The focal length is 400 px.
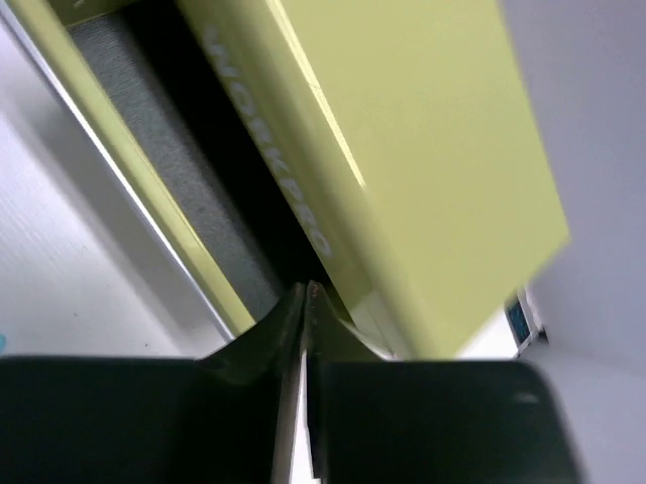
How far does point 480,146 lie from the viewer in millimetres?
212

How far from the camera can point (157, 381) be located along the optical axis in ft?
0.107

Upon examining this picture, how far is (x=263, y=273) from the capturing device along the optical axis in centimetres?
28.7

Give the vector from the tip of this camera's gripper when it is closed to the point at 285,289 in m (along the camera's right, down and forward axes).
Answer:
(-0.022, 0.015, 0.146)

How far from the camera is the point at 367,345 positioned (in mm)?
254

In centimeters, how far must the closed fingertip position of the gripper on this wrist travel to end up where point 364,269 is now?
5.5

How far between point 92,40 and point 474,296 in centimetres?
26.5

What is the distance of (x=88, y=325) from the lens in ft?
1.016

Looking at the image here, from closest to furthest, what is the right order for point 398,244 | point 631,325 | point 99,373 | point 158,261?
point 99,373 → point 398,244 → point 158,261 → point 631,325

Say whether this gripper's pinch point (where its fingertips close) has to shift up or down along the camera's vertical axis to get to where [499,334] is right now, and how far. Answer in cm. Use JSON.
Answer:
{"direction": "down", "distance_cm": 10.4}

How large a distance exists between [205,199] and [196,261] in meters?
0.069

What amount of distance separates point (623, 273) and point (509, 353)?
0.600 ft

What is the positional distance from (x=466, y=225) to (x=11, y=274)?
314 millimetres

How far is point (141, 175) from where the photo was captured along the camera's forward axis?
19.3 cm

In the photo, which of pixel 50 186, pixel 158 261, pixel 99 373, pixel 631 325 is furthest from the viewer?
pixel 631 325

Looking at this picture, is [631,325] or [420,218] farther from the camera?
[631,325]

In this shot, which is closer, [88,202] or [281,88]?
[281,88]

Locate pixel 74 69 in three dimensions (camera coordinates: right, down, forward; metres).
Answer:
(-0.112, -0.081, 0.176)

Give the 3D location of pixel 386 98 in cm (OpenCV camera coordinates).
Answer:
(2.9, -6.9, 18.1)

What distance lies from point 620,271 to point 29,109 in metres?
0.603

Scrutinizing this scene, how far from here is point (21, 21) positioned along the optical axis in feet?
0.546

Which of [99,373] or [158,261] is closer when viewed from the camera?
[99,373]

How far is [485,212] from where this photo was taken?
216 mm

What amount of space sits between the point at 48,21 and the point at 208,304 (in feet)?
0.490

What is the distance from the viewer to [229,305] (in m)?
0.219

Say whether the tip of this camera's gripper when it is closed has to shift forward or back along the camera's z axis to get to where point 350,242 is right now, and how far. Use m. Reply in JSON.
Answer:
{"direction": "forward", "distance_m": 0.044}

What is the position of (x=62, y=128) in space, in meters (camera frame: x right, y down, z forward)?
(-0.196, -0.090, 0.294)
